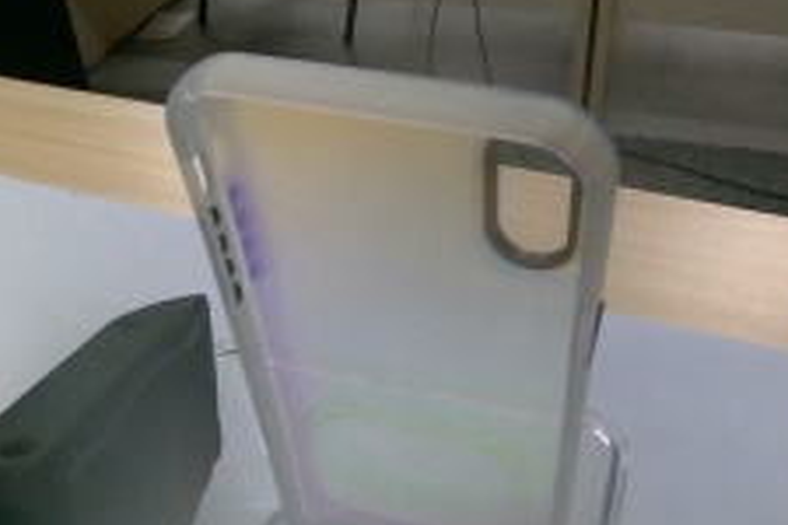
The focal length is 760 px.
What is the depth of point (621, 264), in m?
0.333
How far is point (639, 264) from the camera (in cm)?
33.2
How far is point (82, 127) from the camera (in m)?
0.419
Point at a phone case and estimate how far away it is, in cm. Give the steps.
Pixel: (415, 320)
Edge pixels: (225, 302), (589, 354)
Span in the image = √((589 - 225)² + (354 - 302)²) = 368 px
Actual span ≈ 7.5 cm
Depth = focal length × actual span / span in the image = 760 × 7.5 / 368 = 15.5 cm
